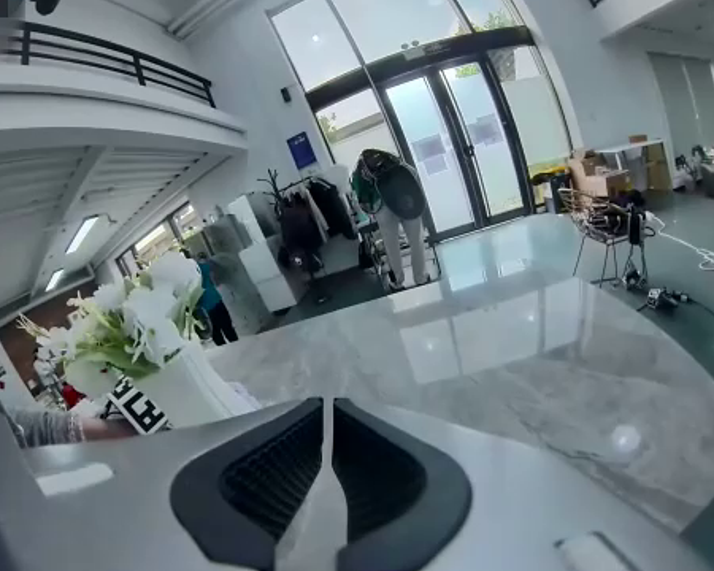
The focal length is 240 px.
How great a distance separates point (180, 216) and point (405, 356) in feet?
16.06

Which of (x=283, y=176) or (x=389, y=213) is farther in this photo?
(x=283, y=176)

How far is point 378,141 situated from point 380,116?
0.36 meters

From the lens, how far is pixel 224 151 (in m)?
2.68

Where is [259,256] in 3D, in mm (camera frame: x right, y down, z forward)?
(-1281, -390, 2982)

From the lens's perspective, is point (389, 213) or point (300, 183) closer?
point (389, 213)

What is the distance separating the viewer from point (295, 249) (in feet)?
8.71

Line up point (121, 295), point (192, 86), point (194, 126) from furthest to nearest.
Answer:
point (192, 86)
point (194, 126)
point (121, 295)

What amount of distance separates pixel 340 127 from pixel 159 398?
3686 millimetres

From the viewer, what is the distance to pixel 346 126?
3004 millimetres

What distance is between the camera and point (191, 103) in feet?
6.08

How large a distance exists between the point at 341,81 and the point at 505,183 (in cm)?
267.5

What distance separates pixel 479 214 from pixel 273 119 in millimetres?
3188

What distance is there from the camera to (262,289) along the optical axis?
3.17 meters

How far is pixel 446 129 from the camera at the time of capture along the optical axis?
2.86 metres

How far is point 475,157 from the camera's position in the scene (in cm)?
294.1

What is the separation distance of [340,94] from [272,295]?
2991 millimetres

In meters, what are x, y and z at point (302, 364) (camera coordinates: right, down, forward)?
(-0.123, 0.180, 0.522)

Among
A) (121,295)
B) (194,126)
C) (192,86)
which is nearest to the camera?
(121,295)

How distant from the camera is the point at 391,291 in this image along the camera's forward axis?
2571 mm

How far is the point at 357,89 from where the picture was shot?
2.75 m

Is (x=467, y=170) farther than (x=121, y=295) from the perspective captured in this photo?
Yes

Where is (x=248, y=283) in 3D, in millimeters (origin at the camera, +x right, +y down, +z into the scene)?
(-1572, -33, 3259)
